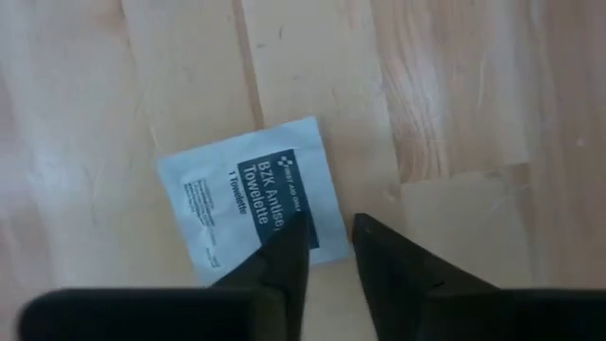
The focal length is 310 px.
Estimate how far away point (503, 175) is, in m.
0.09
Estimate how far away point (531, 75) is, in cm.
8.3
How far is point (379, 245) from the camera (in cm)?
8.1
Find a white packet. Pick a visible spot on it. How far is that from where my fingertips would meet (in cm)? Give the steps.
Where the fingertips would meet: at (335, 225), depth ≈ 10.9 cm
White packet: at (240, 181), depth ≈ 9.2 cm
Forward = object depth - fingertip depth = 9.2 - 10.9 = -1.7 cm
Right of the fingertips ≈ -3.0 cm
Down from the fingertips ≈ -1.6 cm
Total distance = √(forward² + right² + down²) = √((-1.7)² + (-3.0)² + (-1.6)²) = 3.8 cm
